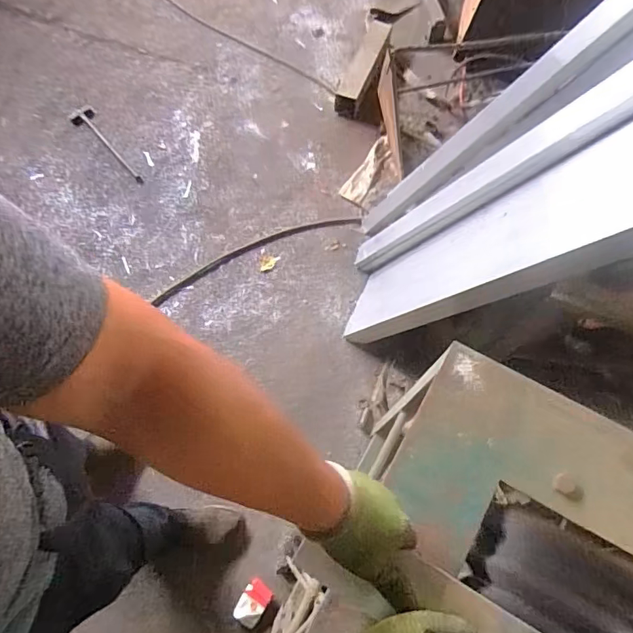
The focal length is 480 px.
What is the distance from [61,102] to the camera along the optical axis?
71.25 inches

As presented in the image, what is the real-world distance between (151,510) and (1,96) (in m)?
1.664

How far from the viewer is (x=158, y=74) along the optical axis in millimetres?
1812

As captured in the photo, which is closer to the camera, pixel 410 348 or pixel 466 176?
pixel 466 176

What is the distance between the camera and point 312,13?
6.366 feet

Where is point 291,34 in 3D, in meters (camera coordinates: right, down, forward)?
(-0.096, -1.065, 1.900)

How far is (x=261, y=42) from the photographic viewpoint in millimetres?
1880

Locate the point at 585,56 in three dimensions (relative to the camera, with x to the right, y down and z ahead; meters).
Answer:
(0.510, -0.491, 0.954)

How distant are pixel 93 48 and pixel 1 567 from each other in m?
2.022

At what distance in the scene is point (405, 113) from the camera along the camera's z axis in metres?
1.768

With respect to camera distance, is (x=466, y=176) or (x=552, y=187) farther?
(x=466, y=176)

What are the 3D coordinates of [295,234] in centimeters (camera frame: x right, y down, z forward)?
(-7.0, -26.6, 159.8)

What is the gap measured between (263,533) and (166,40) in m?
1.750

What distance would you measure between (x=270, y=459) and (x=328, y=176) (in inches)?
54.70

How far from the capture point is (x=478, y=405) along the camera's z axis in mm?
652

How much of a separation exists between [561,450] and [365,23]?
5.608 feet

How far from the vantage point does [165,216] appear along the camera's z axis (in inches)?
64.50

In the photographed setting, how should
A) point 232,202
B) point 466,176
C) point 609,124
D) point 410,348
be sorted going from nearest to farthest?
1. point 609,124
2. point 466,176
3. point 410,348
4. point 232,202

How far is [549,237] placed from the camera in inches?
38.10

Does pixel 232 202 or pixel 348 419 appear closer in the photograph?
pixel 348 419

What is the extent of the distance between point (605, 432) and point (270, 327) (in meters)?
1.026

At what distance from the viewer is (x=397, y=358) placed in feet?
4.587

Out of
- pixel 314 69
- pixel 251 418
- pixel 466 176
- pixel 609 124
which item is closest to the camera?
pixel 251 418
